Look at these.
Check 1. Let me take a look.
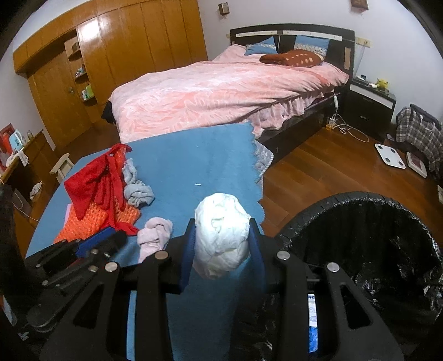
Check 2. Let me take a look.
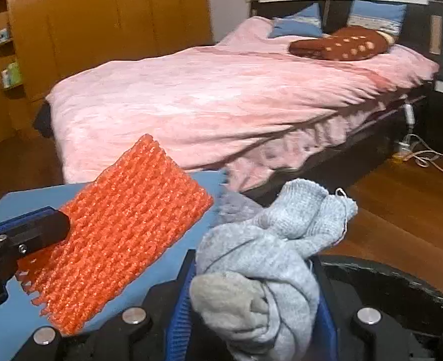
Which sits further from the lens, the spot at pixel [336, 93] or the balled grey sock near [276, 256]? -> the spot at pixel [336, 93]
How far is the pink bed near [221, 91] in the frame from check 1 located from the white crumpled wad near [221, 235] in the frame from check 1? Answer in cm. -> 66.8 centimetres
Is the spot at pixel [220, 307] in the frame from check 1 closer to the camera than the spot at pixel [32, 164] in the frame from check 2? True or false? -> true
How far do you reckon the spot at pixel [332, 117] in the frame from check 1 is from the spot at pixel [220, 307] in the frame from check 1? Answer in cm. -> 162.5 centimetres
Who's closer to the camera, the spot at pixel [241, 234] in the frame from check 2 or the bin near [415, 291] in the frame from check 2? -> the spot at pixel [241, 234] in the frame from check 2
